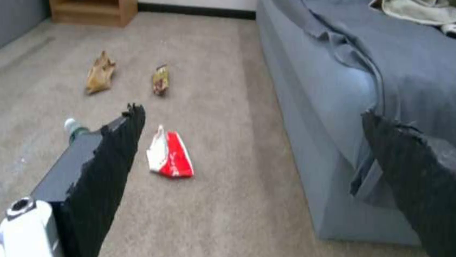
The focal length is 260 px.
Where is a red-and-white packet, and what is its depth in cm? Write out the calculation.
Pixel: (168, 157)
Endpoints: (150, 145), (192, 164)
Size in pixels = √((192 - 150)² + (164 - 145)²) = 46 px
Physical size ≈ 12.9 cm
Distance from the camera = focal length × physical size / size in pixels = 260 × 12.9 / 46 = 72.9 cm
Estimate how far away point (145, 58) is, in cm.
123.6
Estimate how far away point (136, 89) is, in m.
1.010
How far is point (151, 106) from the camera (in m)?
0.933
